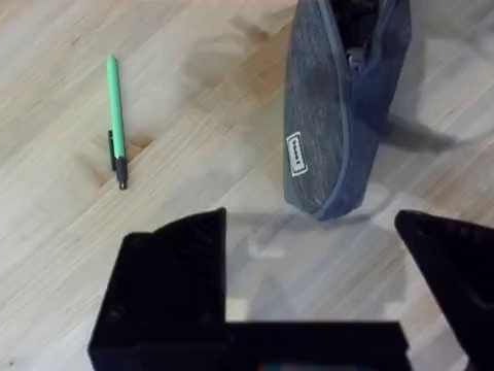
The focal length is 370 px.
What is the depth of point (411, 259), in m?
0.36
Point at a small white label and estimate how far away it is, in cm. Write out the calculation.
Pixel: (295, 153)
Opposite edges: (293, 134), (300, 174)
Size in the image = sqrt((300 - 293)^2 + (174 - 134)^2) = 41 px
True size: about 3.7 cm
Depth = focal length * true size / size in the image = 370 * 3.7 / 41 = 33.4 cm
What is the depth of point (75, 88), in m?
0.41
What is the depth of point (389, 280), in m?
0.35
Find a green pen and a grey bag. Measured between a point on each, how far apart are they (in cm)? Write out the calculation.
Green pen: pixel (117, 142), depth: about 38.4 cm
Grey bag: pixel (344, 113), depth: about 28.7 cm
Difference across the image: about 20.2 cm
Depth difference = 38.4 - 28.7 = 9.7 cm
Total distance = sqrt(difference across the image^2 + depth difference^2) = sqrt(20.2^2 + 9.7^2) = 22.4 cm
